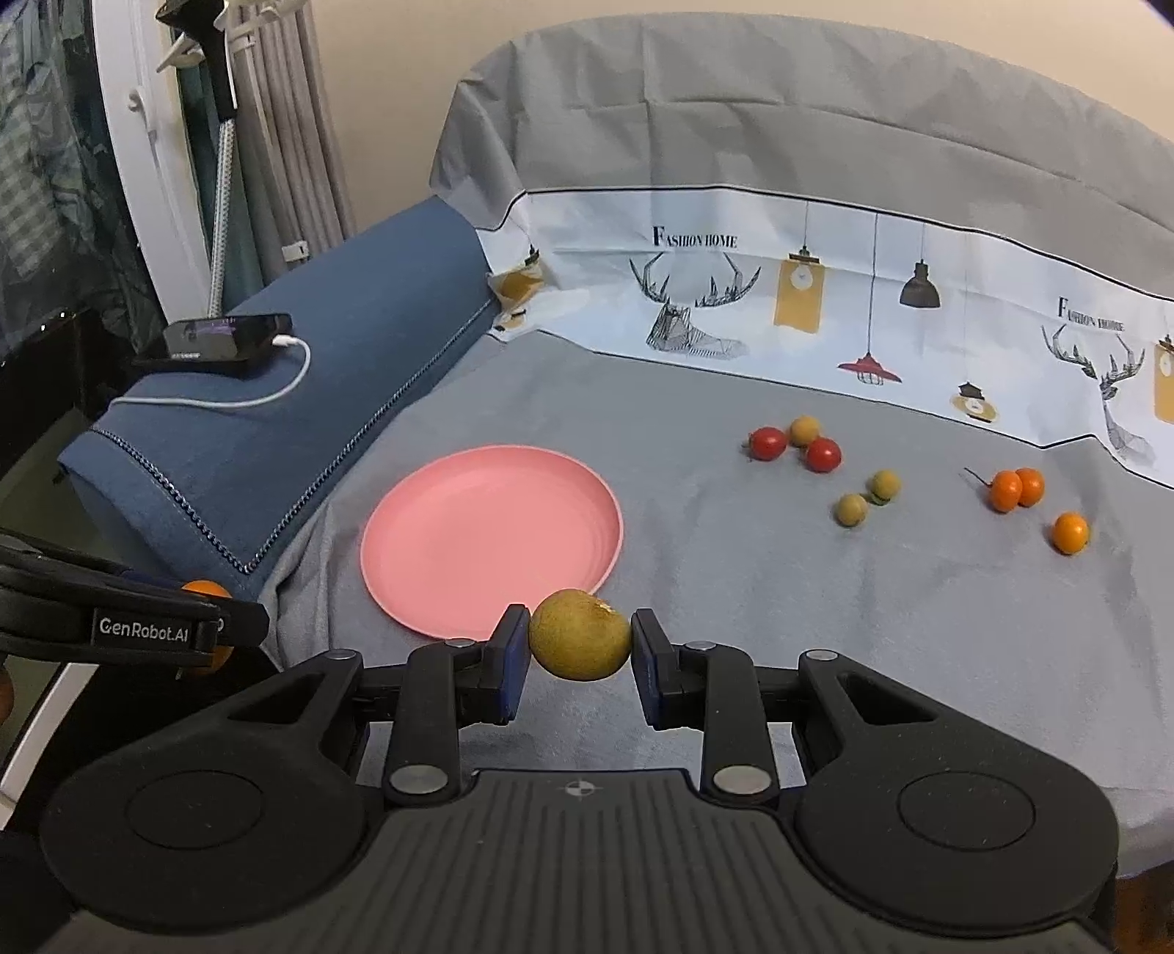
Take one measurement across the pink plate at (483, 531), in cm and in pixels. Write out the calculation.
Physical size ≈ 19.8 cm
Edge pixels: (369, 590), (606, 485)
Size in the image = √((606 − 369)² + (590 − 485)²) = 259 px
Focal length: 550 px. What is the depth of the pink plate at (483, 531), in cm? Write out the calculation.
Distance = focal length × physical size ÷ size in the image = 550 × 19.8 ÷ 259 = 42.0 cm
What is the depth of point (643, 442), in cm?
51.6
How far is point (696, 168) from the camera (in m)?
0.624
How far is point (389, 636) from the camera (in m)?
0.359
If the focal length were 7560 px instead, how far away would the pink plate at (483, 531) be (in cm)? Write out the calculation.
Distance = focal length × physical size ÷ size in the image = 7560 × 19.8 ÷ 259 = 577.9 cm
